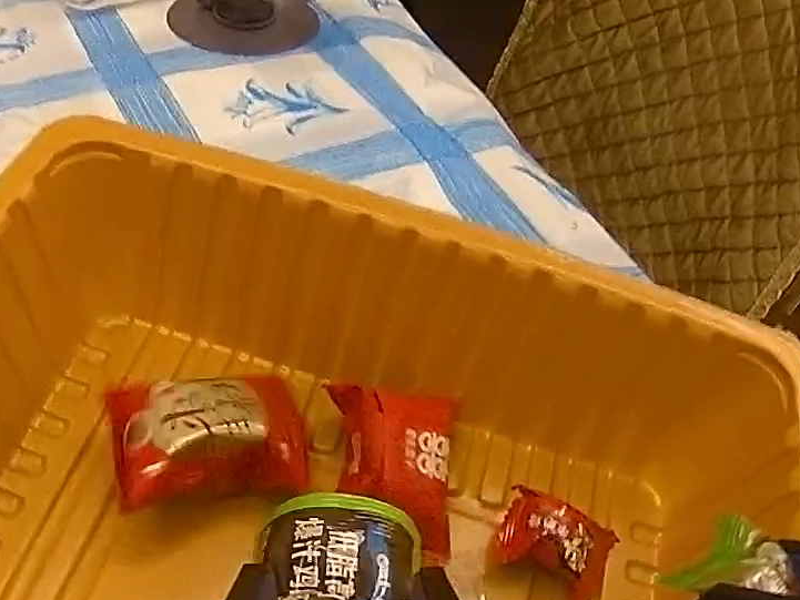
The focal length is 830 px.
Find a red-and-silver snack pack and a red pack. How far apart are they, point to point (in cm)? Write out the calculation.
Red-and-silver snack pack: pixel (204, 440), depth ≈ 23.4 cm
Red pack: pixel (404, 451), depth ≈ 24.6 cm
Gap across the image ≈ 5.8 cm
Depth gap = 24.6 - 23.4 = 1.2 cm
Distance = √(gap across the image² + depth gap²) = √(5.8² + 1.2²) = 5.9 cm
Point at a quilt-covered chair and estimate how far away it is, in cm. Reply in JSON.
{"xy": [759, 13], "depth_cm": 60.3}
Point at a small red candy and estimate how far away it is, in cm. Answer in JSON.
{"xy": [554, 540], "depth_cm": 24.2}
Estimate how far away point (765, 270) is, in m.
0.679
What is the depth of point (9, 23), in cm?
41.4
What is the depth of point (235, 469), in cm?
24.0
